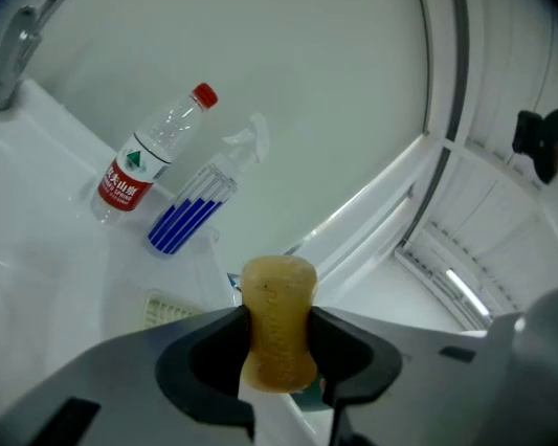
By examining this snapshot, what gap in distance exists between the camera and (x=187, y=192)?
192 millimetres

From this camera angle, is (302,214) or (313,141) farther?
(302,214)

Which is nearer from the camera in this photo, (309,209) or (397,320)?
(309,209)

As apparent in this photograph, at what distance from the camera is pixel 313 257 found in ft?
3.34

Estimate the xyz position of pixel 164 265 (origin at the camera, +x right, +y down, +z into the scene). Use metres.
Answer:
(-0.175, 0.064, 0.207)

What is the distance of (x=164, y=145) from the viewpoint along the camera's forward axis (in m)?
0.15

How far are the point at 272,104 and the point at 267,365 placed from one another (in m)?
0.59

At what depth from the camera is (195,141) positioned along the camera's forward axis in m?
0.39

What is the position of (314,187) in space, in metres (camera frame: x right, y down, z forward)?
(0.183, -0.181, 0.794)

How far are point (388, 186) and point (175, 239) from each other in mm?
1281

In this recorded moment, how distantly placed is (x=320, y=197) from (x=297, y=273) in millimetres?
835

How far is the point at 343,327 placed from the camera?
0.198ft

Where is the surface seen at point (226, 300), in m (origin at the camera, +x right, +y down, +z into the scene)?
(-0.090, 0.134, 0.247)

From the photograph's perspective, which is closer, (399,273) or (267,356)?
(267,356)

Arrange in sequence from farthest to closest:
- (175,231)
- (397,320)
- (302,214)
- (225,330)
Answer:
(397,320) → (302,214) → (175,231) → (225,330)

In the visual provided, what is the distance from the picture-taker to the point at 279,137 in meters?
0.52

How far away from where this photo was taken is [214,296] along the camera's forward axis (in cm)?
23.9

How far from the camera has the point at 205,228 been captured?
34.8cm

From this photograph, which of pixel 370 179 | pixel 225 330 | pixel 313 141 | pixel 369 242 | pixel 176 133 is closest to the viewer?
pixel 225 330

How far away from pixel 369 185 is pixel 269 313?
49.36 inches

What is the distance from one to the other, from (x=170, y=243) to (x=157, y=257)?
34mm

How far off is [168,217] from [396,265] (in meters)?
3.53

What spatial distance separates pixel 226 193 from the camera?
8.24 inches
